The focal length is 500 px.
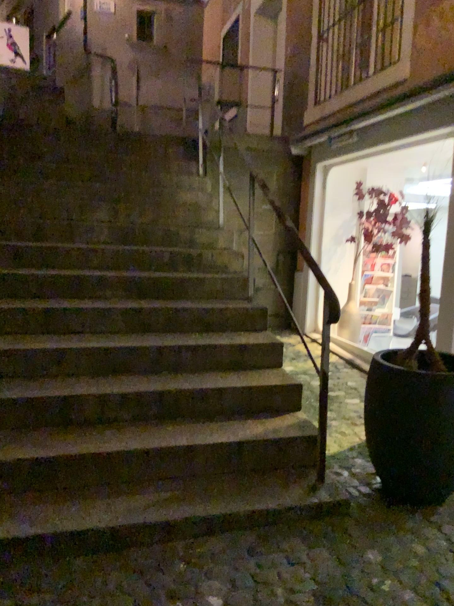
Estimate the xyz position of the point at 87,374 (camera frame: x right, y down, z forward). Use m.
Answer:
(-0.75, 0.42, 2.71)

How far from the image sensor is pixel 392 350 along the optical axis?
8.21 ft

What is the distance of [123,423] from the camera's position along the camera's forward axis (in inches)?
98.7

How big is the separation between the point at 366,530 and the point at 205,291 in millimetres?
1878

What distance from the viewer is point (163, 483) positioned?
2275 millimetres

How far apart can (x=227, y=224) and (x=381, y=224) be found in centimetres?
145

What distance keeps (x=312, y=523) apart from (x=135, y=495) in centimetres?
78

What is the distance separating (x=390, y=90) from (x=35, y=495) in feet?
11.4

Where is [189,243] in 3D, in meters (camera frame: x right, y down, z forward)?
(-0.29, -0.41, 3.91)

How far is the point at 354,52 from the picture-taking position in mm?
4523

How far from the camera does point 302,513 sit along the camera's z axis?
2.22 meters

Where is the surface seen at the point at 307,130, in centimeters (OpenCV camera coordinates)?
(79, -161, 488)

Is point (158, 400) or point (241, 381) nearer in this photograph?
point (158, 400)

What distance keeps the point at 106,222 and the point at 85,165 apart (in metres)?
1.18

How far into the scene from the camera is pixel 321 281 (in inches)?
88.5

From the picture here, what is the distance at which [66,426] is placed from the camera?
2.46 m

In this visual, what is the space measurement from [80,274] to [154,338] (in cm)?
80

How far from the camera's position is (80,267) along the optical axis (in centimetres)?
350

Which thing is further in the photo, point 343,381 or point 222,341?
point 343,381

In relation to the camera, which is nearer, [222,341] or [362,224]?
[222,341]

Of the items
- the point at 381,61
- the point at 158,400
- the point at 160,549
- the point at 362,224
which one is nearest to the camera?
the point at 160,549

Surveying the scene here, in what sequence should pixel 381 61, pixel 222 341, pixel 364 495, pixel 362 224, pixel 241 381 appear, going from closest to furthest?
pixel 364 495 < pixel 241 381 < pixel 222 341 < pixel 381 61 < pixel 362 224

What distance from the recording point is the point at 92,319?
308 centimetres
